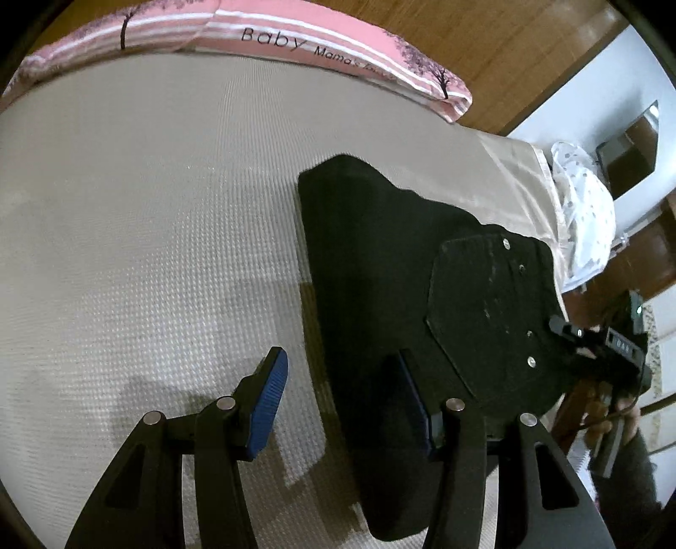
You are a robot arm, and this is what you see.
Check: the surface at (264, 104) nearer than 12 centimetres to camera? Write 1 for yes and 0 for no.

0

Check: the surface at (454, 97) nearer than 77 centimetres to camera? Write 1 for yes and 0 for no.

1

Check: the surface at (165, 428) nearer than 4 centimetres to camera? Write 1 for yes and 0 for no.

0

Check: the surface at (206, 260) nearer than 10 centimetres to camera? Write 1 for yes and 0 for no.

0

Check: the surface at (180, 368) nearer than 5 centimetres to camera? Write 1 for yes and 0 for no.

0

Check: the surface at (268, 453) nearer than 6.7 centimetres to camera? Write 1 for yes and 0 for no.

0

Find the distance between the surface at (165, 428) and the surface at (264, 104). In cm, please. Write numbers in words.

Twenty-nine centimetres.

